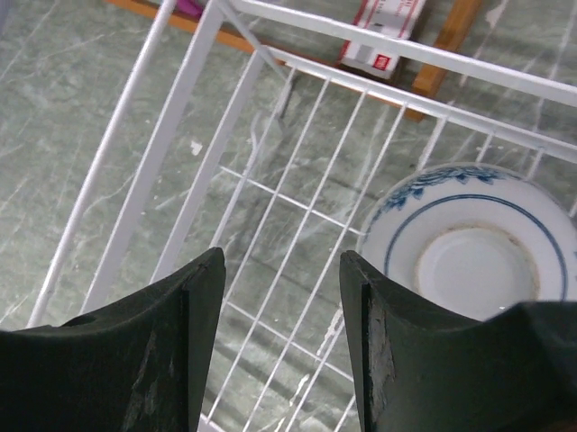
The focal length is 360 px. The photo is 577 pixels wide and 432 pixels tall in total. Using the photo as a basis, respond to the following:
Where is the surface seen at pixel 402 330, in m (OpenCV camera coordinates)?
(0.020, 0.021, 0.064)

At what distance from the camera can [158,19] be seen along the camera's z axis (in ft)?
0.537

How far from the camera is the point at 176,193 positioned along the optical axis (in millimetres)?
324

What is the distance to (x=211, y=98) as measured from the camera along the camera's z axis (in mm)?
316

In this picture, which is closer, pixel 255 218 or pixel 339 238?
pixel 339 238

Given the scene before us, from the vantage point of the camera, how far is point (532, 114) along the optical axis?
9.13 inches

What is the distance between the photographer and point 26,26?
15.92 inches

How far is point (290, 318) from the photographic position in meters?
0.282

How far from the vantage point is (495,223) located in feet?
0.533

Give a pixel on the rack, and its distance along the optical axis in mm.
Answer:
(171, 117), 202 mm

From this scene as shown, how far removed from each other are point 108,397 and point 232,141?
26.4cm

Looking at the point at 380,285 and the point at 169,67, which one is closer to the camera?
the point at 380,285

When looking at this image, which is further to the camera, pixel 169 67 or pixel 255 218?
pixel 169 67

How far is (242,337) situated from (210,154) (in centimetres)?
15.4

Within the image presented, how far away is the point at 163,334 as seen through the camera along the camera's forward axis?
0.083 metres

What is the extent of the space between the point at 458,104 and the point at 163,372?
247mm

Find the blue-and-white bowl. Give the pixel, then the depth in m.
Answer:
[469, 261], 0.170 m

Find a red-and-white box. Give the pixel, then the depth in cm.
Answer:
(388, 18), 24.3 cm

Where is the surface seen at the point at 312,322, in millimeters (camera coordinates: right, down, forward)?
(13, 85, 276)

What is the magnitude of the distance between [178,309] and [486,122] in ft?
0.608
